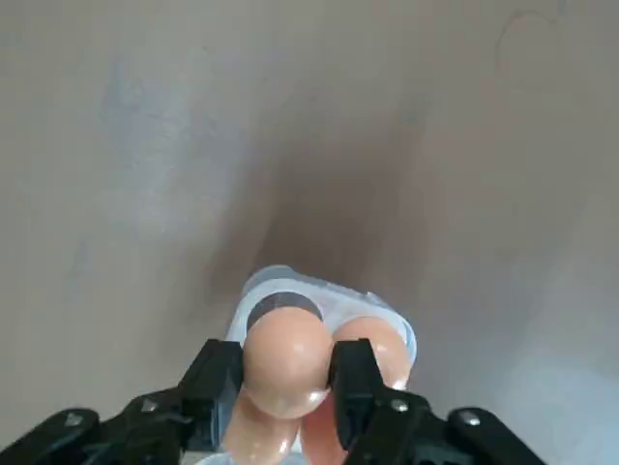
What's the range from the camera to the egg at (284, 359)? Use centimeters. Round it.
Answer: 13
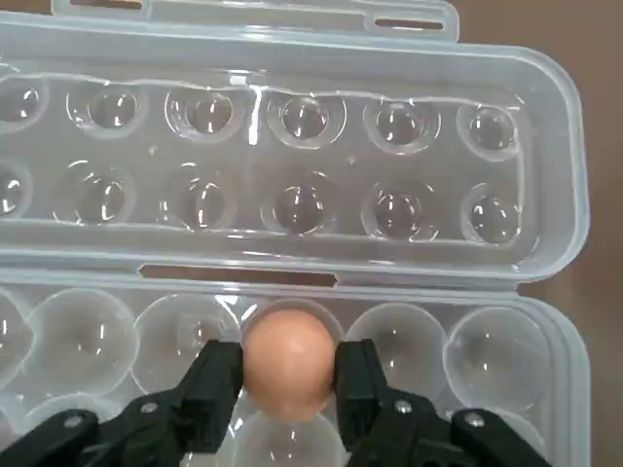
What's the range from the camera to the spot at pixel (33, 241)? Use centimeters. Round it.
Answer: 17
